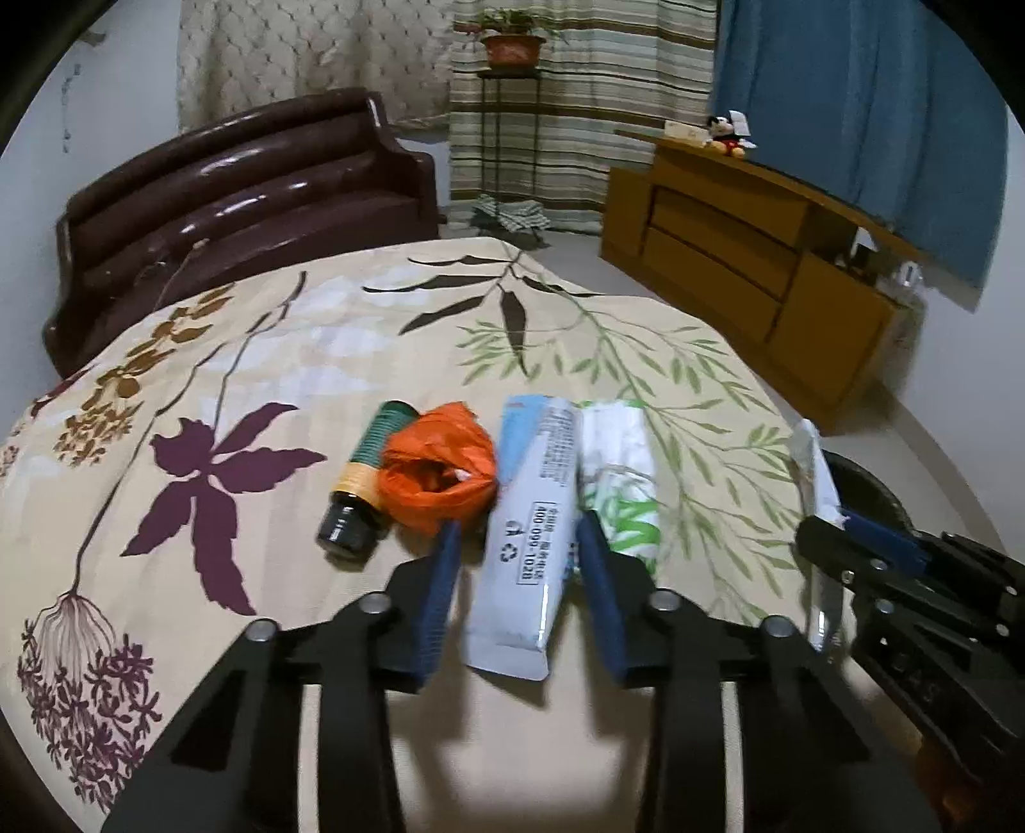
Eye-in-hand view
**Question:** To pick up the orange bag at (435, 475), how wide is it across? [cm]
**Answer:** 4.4 centimeters

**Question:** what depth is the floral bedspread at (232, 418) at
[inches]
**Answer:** 7.2 inches

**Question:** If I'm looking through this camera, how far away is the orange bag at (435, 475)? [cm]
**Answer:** 13.0 centimeters

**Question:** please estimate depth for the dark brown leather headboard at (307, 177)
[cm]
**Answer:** 143.3 centimeters

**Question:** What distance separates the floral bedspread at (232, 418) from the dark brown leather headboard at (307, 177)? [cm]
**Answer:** 196.4 centimeters

